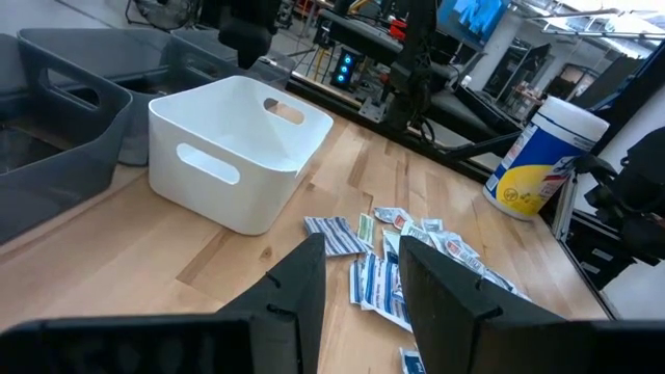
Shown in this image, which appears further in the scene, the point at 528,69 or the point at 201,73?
the point at 528,69

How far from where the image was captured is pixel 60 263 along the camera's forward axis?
0.776 feet

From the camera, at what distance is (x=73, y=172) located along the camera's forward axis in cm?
25.6

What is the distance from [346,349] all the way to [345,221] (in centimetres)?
16.5

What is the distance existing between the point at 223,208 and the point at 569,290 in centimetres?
49.6

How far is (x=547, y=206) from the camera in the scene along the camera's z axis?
0.700 m

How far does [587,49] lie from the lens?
10.965 feet

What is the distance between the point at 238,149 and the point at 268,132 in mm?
50

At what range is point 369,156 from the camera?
2.023 ft

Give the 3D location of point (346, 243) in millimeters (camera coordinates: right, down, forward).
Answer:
(12, 58, 370)

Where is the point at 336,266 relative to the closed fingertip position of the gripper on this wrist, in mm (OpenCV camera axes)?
(-9, 57, 231)

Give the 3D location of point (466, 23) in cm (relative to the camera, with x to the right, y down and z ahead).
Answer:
(44.0, -56.4, 112.4)

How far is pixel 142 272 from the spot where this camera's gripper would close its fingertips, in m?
0.218

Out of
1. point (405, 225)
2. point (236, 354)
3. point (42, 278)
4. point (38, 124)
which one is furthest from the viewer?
point (405, 225)

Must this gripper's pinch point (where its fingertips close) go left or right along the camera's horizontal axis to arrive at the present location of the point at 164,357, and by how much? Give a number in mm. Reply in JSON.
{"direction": "left", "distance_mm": 29}

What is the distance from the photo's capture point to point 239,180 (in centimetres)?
29.5

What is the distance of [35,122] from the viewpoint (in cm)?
33.7

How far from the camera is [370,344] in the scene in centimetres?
28.0

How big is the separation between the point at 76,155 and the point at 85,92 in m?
0.132

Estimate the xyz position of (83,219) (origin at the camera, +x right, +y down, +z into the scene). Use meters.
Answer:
(-0.206, 0.024, 0.272)

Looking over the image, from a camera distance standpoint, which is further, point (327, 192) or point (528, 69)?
point (528, 69)

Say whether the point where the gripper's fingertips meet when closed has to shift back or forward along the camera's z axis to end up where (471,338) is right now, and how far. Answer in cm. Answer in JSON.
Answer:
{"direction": "back", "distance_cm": 4.8}

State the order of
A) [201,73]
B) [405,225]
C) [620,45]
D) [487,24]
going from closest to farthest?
[405,225] → [201,73] → [487,24] → [620,45]

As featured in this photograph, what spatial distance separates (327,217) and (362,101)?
48.1 centimetres

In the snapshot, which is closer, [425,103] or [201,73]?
[201,73]

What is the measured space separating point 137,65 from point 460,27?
1.030 metres

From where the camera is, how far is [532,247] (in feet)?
1.839
